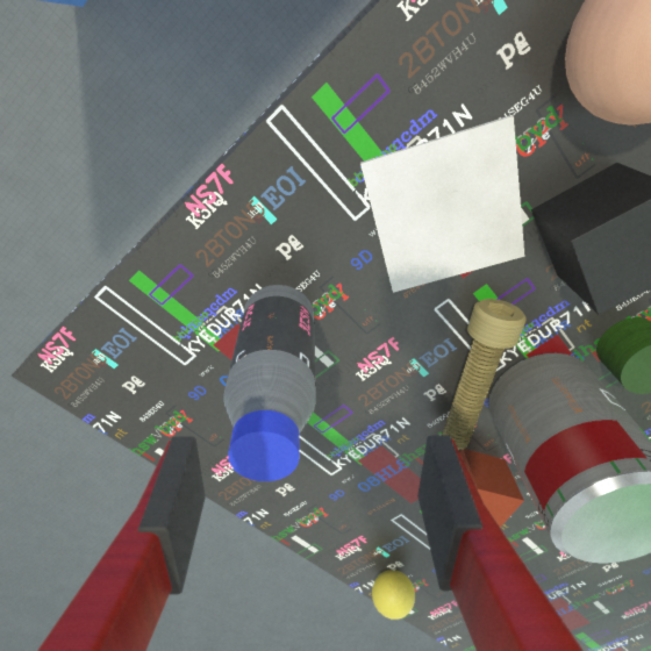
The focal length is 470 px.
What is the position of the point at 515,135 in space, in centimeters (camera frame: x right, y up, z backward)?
(10.0, 10.0, -24.8)

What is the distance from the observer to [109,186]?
3.631 ft

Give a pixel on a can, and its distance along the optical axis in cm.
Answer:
(577,457), 24.9 cm

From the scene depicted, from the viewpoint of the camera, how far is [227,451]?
36.3cm

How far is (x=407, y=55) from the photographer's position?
22.7 centimetres

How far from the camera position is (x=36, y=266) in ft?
3.96

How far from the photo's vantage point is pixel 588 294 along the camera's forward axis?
0.25 m

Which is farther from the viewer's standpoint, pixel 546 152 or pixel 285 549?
pixel 285 549

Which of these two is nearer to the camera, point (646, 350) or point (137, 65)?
point (646, 350)

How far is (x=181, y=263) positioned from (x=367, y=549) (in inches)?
12.37

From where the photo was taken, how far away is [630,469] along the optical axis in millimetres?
233

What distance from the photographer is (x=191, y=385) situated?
0.33 m

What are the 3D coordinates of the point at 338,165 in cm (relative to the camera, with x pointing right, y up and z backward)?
(0.7, 8.6, -25.3)

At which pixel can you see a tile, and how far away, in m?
[448, 205], 0.263 m

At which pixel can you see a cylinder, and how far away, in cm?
(628, 353), 29.2 cm

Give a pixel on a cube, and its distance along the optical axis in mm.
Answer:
(601, 236), 226 mm

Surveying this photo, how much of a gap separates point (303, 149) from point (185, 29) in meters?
0.91

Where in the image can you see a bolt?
[481,363]

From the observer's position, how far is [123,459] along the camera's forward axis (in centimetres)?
157.8

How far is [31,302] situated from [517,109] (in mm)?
1352

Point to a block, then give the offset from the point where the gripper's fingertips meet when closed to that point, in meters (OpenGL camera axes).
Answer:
(493,484), offset (0.128, -0.073, -0.201)

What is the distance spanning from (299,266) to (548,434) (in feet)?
0.57

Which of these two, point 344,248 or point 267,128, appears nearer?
point 267,128
